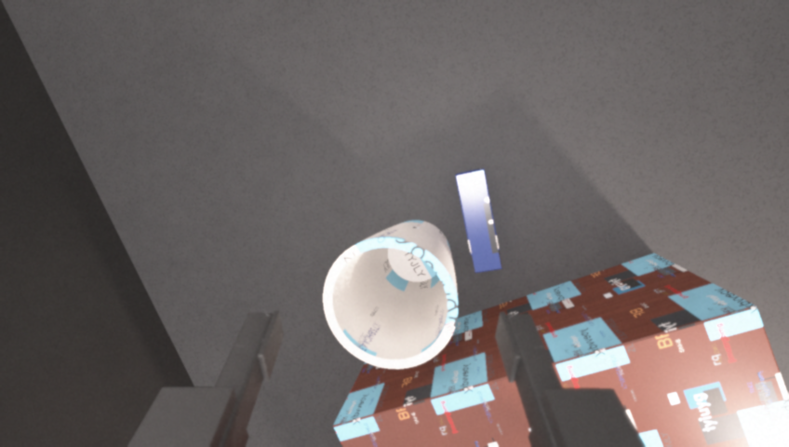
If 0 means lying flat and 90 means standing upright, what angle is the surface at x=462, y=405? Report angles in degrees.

Approx. 0°.

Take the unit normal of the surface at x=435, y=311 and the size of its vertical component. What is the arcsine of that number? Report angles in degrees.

Approx. 4°.

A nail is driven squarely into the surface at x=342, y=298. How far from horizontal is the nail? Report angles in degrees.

Approx. 3°.

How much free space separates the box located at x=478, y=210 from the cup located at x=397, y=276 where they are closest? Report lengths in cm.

Approx. 1.4 cm.

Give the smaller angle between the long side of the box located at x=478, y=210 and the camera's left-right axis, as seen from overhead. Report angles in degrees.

Approx. 77°.

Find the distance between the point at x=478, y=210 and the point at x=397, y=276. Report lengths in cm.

Approx. 8.8 cm.

